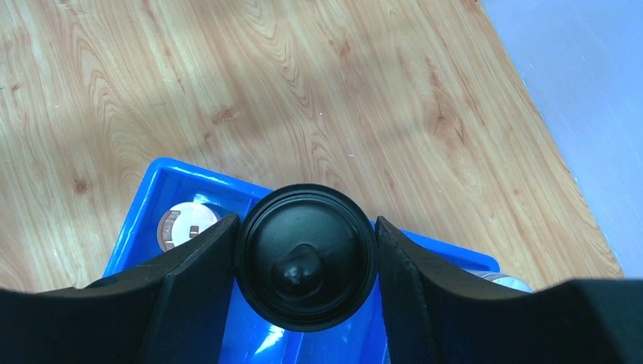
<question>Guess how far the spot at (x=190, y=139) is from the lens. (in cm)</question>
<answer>38 cm</answer>
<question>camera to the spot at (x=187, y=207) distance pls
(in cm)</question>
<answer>25 cm</answer>
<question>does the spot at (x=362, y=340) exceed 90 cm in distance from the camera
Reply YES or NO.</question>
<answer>NO</answer>
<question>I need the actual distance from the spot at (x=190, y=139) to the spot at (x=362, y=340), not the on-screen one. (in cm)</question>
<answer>30 cm</answer>
